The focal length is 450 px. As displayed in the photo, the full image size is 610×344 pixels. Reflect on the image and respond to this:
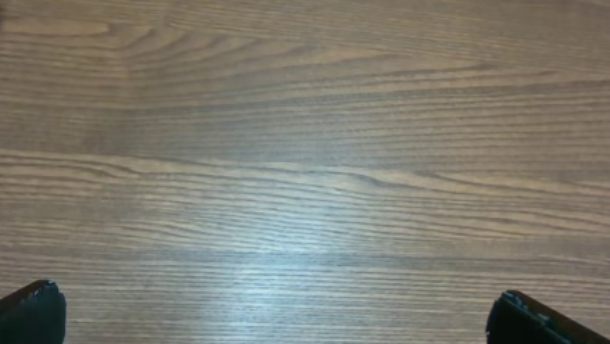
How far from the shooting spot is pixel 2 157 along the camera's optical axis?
321 mm

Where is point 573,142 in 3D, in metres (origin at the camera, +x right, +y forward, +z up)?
(0.260, 0.448, 0.029)

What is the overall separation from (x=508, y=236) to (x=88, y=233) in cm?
34.0

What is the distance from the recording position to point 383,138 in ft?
1.32

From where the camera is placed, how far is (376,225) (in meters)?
0.37

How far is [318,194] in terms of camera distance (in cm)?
37.0

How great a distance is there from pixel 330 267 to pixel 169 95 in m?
0.19

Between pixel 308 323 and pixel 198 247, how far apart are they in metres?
0.10

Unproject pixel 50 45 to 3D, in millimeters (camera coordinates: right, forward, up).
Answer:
(-213, 358, 106)

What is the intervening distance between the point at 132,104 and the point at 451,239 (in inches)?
11.25

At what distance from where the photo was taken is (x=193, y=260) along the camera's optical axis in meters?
0.33

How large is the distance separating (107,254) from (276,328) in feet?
0.43

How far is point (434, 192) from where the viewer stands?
39.5cm

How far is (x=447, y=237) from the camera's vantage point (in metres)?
0.38

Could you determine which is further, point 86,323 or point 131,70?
point 131,70

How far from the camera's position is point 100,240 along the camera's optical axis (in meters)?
0.32

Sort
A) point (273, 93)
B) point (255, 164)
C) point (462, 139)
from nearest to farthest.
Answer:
point (255, 164) → point (273, 93) → point (462, 139)

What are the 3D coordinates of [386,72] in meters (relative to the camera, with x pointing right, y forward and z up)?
(0.076, 0.425, 0.094)

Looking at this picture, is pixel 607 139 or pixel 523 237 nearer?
pixel 523 237

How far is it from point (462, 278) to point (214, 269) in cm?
19.9

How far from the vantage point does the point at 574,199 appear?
0.43 m

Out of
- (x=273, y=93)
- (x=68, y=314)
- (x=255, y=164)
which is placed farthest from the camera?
(x=273, y=93)

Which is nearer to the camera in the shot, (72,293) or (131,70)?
(72,293)
